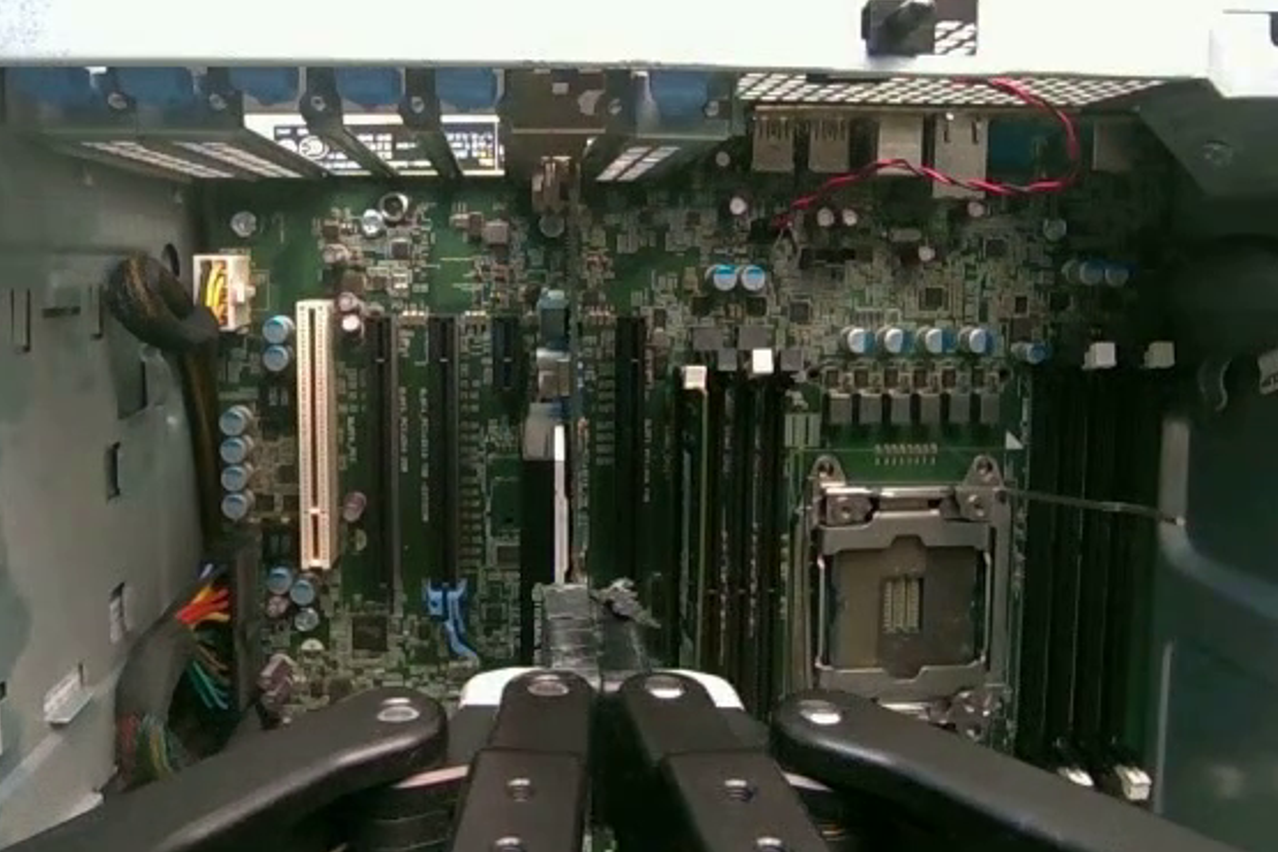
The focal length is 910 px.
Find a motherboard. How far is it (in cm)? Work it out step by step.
Location: (717, 392)
Edge pixels: (224, 419), (1032, 429)
Size in pixels = sqrt((1032 - 224)**2 + (429 - 419)**2) = 808 px
Real size ~ 27.1 cm
Depth = focal length * real size / size in pixels = 910 * 27.1 / 808 = 30.5 cm
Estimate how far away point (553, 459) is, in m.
0.230
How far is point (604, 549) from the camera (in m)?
0.303
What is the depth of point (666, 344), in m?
0.302
